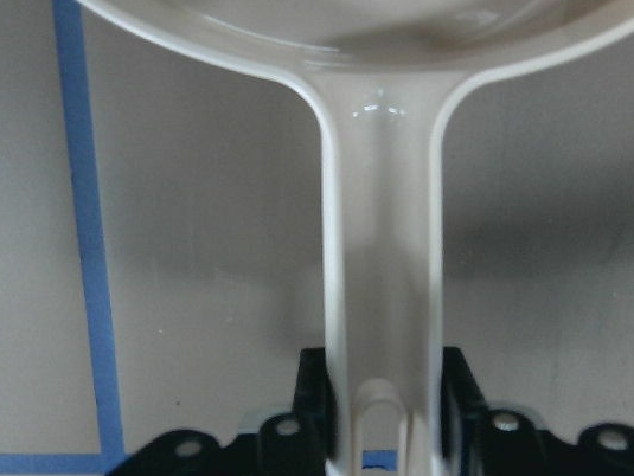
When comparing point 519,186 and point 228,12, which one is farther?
point 519,186

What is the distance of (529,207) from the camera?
0.22 m

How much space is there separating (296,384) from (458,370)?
4.1cm

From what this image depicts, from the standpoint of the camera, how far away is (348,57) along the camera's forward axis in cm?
20.2

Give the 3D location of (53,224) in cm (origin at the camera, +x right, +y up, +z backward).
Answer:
(-10.5, 0.5, -22.7)

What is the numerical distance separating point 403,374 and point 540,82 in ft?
0.43

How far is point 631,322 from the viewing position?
0.23 m

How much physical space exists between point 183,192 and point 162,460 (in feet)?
0.45

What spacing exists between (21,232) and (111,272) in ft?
0.13

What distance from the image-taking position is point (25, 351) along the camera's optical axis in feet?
0.77

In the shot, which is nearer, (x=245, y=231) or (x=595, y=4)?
(x=595, y=4)

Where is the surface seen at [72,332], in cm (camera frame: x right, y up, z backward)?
(-10.1, -3.9, -23.3)

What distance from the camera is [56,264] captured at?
22.9 cm

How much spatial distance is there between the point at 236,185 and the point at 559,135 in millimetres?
129

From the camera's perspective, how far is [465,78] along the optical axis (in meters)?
0.15

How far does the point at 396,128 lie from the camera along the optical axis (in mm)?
158

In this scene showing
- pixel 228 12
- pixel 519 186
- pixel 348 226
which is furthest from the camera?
pixel 519 186

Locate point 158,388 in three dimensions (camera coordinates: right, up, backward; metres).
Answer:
(-0.065, -0.062, -0.229)

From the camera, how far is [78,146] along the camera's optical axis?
221mm

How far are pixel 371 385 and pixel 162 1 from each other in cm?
14.3

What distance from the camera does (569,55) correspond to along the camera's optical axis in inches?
5.58

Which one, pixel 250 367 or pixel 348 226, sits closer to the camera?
pixel 348 226

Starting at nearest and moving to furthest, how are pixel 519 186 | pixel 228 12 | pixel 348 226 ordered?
pixel 348 226 < pixel 228 12 < pixel 519 186
